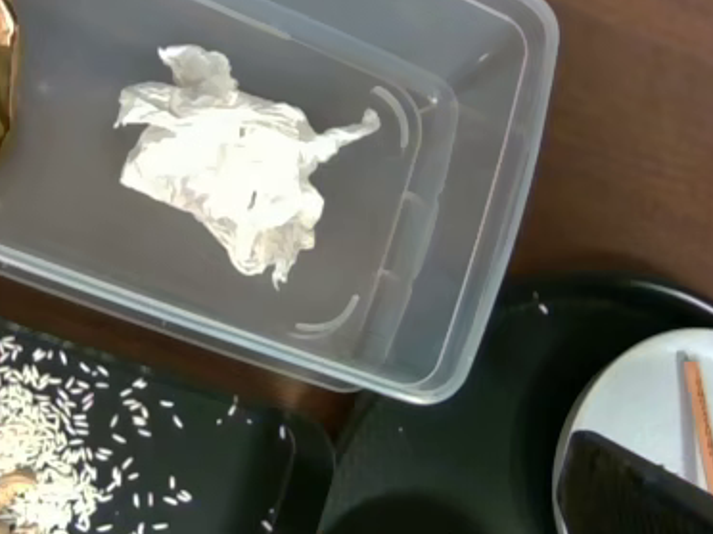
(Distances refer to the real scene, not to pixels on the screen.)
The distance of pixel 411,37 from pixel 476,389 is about 20.0 cm.
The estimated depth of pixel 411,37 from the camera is 33.5 cm.
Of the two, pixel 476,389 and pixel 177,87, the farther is pixel 476,389.
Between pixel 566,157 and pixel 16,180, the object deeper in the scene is pixel 566,157.
